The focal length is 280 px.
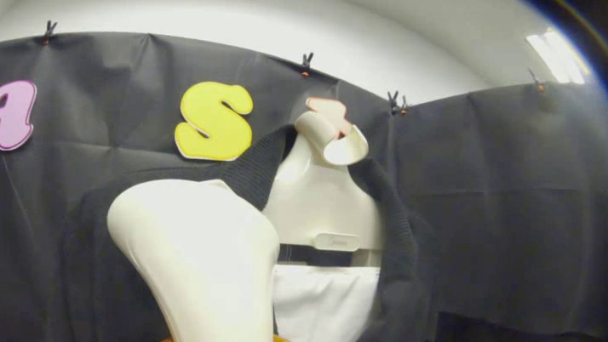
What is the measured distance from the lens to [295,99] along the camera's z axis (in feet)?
2.566

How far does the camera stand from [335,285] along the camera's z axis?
0.193 m

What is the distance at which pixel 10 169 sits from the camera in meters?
0.361

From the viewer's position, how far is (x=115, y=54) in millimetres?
544

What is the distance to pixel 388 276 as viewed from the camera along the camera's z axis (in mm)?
214

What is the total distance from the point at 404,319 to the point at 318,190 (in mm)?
145

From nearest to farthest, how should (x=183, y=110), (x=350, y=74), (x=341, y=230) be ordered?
(x=341, y=230) → (x=183, y=110) → (x=350, y=74)

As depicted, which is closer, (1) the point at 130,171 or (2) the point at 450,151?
(1) the point at 130,171

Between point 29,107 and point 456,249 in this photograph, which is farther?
point 456,249

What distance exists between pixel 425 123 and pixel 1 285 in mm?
1284

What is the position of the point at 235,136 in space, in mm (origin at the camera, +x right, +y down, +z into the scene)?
(-162, -100, 670)

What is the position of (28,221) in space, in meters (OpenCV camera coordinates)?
(-0.571, 0.082, 0.367)

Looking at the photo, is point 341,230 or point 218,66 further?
point 218,66

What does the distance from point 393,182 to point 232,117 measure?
21.28 inches

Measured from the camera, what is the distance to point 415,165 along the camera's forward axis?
2.773 ft

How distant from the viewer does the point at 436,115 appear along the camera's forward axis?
82.7 cm

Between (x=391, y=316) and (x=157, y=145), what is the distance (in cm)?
58.2

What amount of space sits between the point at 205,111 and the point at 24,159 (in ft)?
1.488

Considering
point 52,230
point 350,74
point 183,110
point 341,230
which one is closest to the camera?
point 341,230

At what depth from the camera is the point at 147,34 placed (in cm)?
60.0

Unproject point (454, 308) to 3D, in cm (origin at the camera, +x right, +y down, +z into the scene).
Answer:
(44.1, 37.4, 59.5)

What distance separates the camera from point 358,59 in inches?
37.16

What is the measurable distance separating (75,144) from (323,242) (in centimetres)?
57.6
